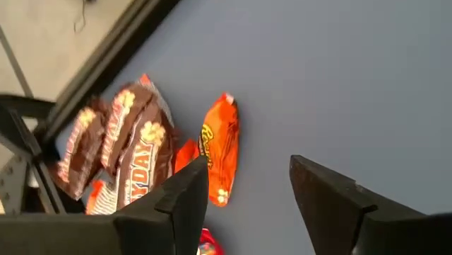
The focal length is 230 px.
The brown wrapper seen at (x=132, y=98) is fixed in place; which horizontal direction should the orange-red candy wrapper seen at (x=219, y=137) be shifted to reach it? Left.
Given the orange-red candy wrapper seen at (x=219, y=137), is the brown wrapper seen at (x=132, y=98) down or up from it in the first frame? Up.
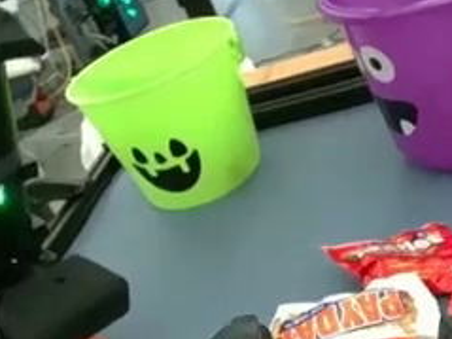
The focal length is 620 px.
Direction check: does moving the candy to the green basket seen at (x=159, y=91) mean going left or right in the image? Left.
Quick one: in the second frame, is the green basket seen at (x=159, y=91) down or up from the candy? Up.
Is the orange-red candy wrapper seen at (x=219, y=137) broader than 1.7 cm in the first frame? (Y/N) Y.
